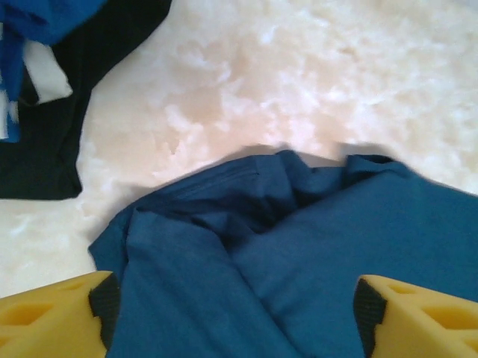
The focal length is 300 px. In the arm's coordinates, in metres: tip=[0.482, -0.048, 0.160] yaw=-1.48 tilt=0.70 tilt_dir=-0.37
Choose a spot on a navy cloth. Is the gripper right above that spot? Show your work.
Navy cloth: pixel (237, 261)
Spot straight below the gripper: (174, 255)
Error right in the image ≈ 0.047 m
Error up in the image ≈ -0.004 m
Image right, in the arm's axes = (cos(yaw), sin(yaw)) = (cos(-1.48), sin(-1.48)) = (0.091, -0.996)
Image up, in the arm's axes = (-sin(yaw), cos(yaw)) = (0.996, 0.091)
Move = error right × image right + error up × image up = 0.047 × (0.091, -0.996) + (-0.004) × (0.996, 0.091) = (0.000, -0.047) m
Goal = tip + move = (0.482, -0.048) + (0.000, -0.047) = (0.482, -0.095) m
Distance to move = √(0.000² + (-0.047)²) = 0.047 m
Lined up (within 0.02 m)? 0.047 ≥ 0.02, so no
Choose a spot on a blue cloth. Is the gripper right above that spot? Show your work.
Blue cloth: pixel (43, 22)
Spot straight below the gripper: (174, 255)
Error right in the image ≈ -0.079 m
Error up in the image ≈ 0.120 m
Image right, in the arm's axes = (cos(yaw), sin(yaw)) = (cos(-1.48), sin(-1.48)) = (0.091, -0.996)
Image up, in the arm's axes = (-sin(yaw), cos(yaw)) = (0.996, 0.091)
Move = error right × image right + error up × image up = -0.079 × (0.091, -0.996) + 0.120 × (0.996, 0.091) = (0.112, 0.090) m
Goal = tip + move = (0.482, -0.048) + (0.112, 0.090) = (0.594, 0.042) m
Distance to move = √(0.112² + 0.090²) = 0.144 m
Lined up (within 0.02 m)? 0.144 ≥ 0.02, so no
